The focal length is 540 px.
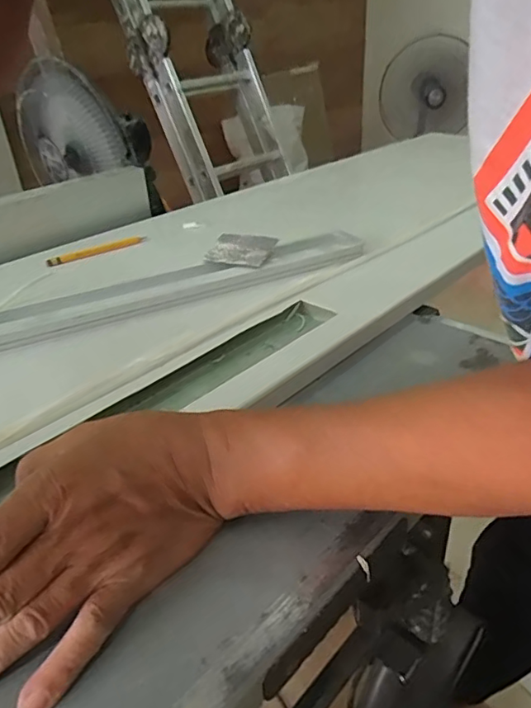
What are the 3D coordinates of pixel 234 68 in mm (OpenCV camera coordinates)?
(-103, -941, 1771)

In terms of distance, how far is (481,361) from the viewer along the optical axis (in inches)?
17.08

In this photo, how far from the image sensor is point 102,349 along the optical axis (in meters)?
0.440

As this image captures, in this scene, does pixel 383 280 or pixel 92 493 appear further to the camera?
pixel 383 280

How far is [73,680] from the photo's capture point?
23.7cm

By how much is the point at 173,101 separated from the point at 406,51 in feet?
4.287

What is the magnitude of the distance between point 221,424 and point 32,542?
4.13 inches

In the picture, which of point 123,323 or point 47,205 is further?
point 47,205

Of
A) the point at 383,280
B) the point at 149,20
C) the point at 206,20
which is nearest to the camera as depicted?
the point at 383,280

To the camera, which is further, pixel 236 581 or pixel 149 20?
pixel 149 20

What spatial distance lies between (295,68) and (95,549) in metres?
2.700

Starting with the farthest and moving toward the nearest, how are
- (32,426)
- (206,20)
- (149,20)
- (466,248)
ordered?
1. (206,20)
2. (149,20)
3. (466,248)
4. (32,426)

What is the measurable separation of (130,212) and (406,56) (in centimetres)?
216.8

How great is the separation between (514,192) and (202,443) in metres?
0.188

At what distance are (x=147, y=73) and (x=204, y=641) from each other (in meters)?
1.705

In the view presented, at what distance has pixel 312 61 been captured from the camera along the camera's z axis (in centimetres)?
258.3

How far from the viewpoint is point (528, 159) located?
0.667 feet

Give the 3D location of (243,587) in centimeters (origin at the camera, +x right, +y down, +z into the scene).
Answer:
(-1.1, 11.9, 27.6)

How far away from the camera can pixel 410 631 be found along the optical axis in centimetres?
54.4

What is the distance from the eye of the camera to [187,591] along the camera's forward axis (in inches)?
10.84

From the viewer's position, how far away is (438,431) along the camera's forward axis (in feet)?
0.828

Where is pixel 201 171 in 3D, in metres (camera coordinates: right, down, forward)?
(-0.221, -0.629, 1.856)

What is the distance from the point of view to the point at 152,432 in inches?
11.32
